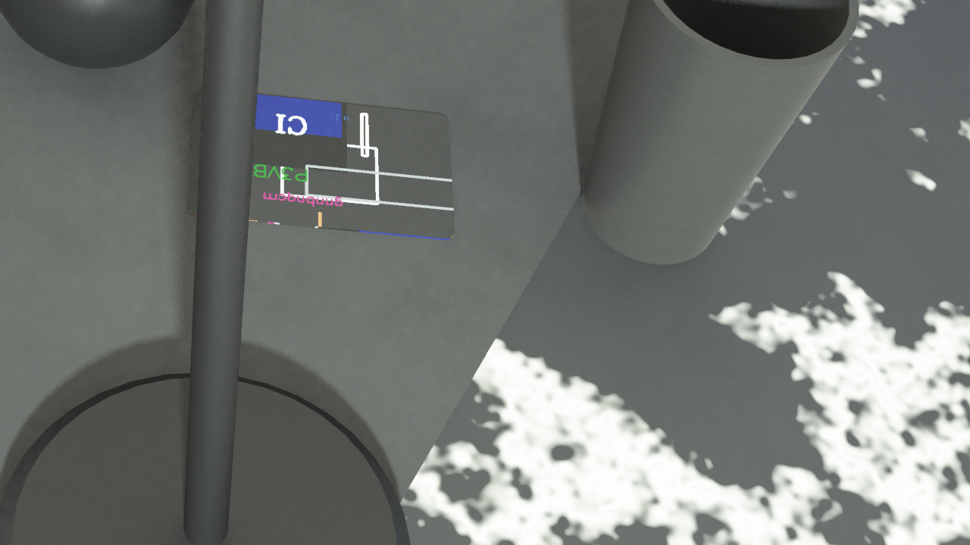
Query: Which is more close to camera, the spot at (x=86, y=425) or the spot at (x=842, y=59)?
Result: The spot at (x=86, y=425), it seems.
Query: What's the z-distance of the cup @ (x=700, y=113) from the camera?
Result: 573 mm or so.
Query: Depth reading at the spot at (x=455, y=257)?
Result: 624 mm from the camera.
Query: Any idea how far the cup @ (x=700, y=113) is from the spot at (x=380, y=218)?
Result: Around 115 mm, point to point.
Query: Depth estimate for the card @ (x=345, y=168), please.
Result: The camera is 635 mm from the card @ (x=345, y=168).
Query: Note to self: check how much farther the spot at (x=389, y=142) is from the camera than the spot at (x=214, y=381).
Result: 170 mm, approximately.
